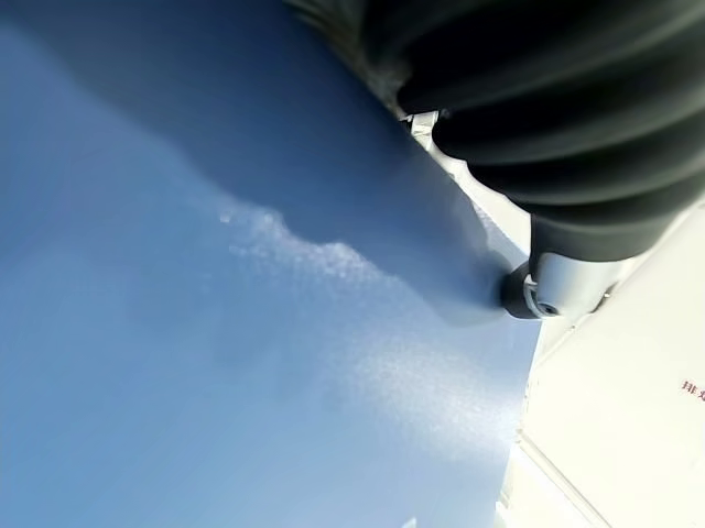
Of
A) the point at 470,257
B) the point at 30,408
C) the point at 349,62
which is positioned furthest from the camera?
the point at 470,257

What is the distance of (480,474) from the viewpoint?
0.445 feet

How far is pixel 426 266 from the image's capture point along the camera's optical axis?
0.100 m

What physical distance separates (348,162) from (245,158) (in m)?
0.024

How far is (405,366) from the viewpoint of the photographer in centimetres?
10.1

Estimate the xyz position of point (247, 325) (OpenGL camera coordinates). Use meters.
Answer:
(-0.023, -0.009, -0.071)

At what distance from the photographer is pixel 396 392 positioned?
0.100 m

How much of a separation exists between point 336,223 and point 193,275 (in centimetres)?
3.3

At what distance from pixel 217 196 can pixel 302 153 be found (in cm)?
2.0

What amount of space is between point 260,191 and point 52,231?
0.109ft

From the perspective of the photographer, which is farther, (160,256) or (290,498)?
(290,498)

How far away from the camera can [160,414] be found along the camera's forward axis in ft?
0.209

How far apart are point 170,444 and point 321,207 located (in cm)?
5.6

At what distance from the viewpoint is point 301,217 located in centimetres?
7.5

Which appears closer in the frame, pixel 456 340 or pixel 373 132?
pixel 373 132

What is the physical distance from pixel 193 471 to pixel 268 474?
0.68 inches

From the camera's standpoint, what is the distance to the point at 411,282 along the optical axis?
9.7cm

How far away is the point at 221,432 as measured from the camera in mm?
71

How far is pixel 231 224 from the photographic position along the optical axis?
0.218ft

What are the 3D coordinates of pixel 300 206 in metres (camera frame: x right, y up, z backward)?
(-0.013, 0.017, -0.075)

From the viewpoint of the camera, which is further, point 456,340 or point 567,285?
point 456,340

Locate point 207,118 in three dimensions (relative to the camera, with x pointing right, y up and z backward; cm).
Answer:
(-2.7, 2.9, -6.1)

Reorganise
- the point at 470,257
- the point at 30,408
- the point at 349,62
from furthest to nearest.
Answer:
the point at 470,257 → the point at 349,62 → the point at 30,408
